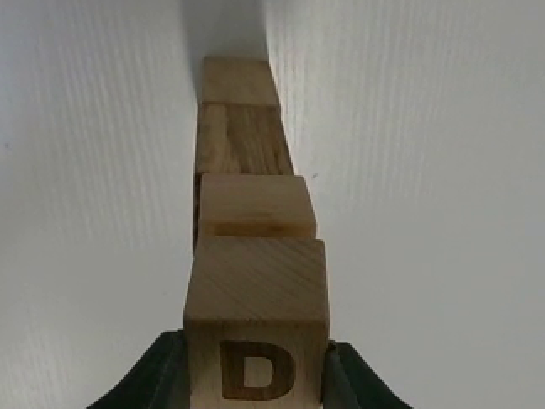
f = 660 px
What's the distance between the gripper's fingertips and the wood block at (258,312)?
1.8cm
